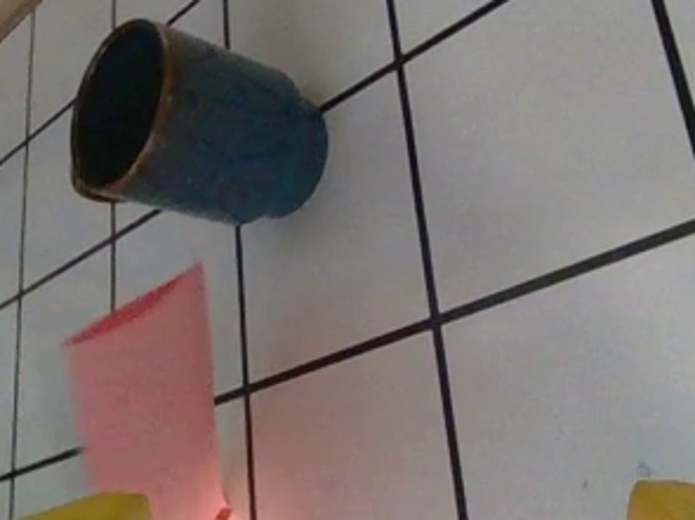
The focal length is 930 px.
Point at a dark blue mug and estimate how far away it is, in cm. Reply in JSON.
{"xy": [189, 128], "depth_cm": 31.2}
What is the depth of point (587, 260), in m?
0.271
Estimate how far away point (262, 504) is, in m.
0.346
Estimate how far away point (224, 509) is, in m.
0.360
